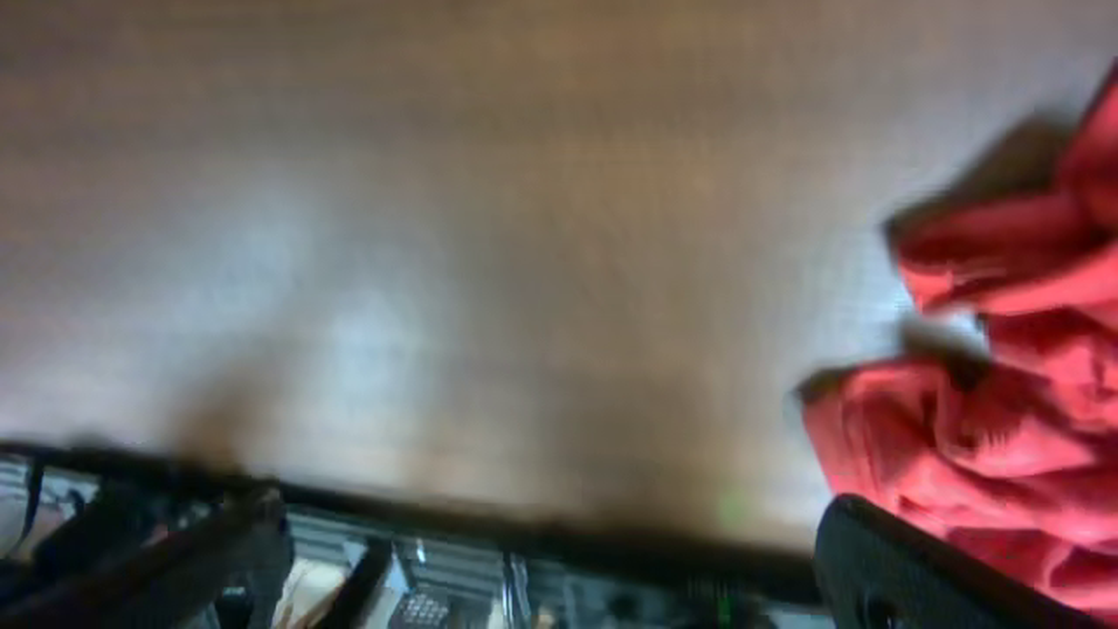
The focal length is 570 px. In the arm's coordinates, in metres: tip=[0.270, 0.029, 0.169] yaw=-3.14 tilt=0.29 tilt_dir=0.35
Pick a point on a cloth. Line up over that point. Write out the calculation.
Cloth: pixel (984, 460)
Going straight down, the gripper lands at: (670, 192)
Error right in the picture ≈ 0.135 m
Error up in the picture ≈ -0.082 m
Picture right, in the arm's axes = (cos(yaw), sin(yaw)) = (cos(-3.14), sin(-3.14)) = (-1.000, -0.002)
Picture up, in the arm's axes = (-sin(yaw), cos(yaw)) = (0.002, -1.000)
Move = error right × picture right + error up × picture up = 0.135 × (-1.000, -0.002) + (-0.082) × (0.002, -1.000) = (-0.135, 0.082) m
Target = tip + move = (0.270, 0.029) + (-0.135, 0.082) = (0.135, 0.111) m
Distance to move = √((-0.135)² + 0.082²) = 0.158 m
Lined up before moving (within 0.02 m)? 0.158 ≥ 0.02, so no
